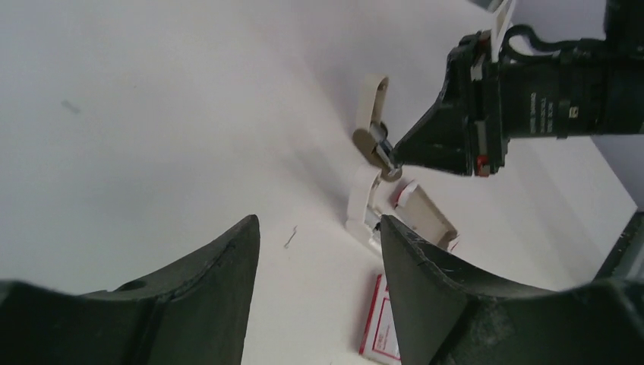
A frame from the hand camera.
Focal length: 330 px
Input: Which way, and how far, should the hand shift sideways to be centered on the red-and-white box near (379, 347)? [inches] Just the number. Use signs: + is right.
Output: 2
